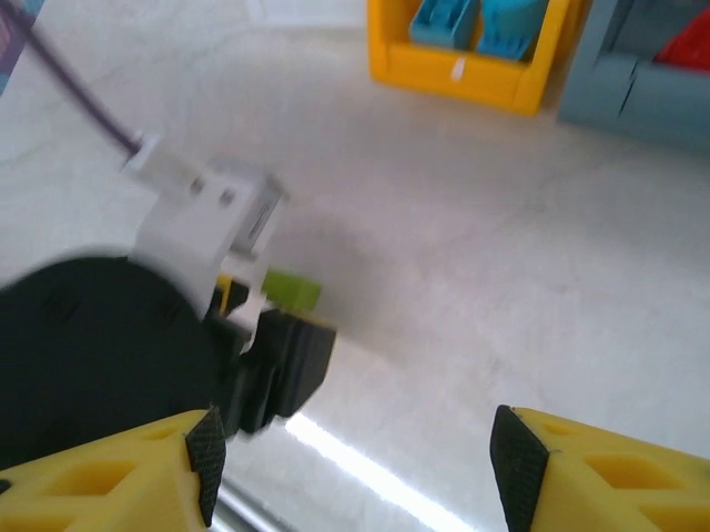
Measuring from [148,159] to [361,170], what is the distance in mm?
181

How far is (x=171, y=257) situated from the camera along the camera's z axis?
193mm

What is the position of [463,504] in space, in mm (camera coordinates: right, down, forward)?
(72, 151, 276)

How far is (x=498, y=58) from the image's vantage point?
28.7 centimetres

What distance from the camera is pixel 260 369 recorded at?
0.21 m

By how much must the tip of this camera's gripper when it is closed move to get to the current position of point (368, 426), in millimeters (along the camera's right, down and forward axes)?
(12, 76, 213)

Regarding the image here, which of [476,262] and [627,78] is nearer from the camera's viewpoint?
[627,78]

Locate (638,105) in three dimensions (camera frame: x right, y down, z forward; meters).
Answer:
(0.152, -0.085, 0.227)

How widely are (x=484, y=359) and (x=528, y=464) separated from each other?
0.22 metres

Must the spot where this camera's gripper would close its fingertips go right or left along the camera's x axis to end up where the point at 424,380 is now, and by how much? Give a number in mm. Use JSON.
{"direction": "right", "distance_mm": 49}

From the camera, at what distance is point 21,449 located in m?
0.08

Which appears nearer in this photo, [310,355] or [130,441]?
[130,441]

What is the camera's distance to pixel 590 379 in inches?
10.27

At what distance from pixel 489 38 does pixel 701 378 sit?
246 mm

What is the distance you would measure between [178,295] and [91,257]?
0.02 meters

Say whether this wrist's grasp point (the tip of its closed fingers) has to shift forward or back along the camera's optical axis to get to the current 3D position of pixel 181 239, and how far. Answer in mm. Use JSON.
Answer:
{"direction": "forward", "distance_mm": 101}

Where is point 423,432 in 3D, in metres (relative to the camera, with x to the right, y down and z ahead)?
(0.049, 0.111, 0.292)

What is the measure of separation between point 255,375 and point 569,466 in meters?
0.17

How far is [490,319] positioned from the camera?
287mm

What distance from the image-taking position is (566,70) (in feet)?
0.96

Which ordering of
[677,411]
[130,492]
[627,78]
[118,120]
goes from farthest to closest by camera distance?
[118,120] → [677,411] → [627,78] → [130,492]

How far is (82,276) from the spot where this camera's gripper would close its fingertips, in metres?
0.07

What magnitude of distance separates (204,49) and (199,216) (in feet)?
0.98

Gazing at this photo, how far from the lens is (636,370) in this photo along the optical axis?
25.3 centimetres

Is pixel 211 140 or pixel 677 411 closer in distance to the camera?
pixel 677 411

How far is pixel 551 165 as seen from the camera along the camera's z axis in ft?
0.94

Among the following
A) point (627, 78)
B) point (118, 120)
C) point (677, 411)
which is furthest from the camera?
point (118, 120)
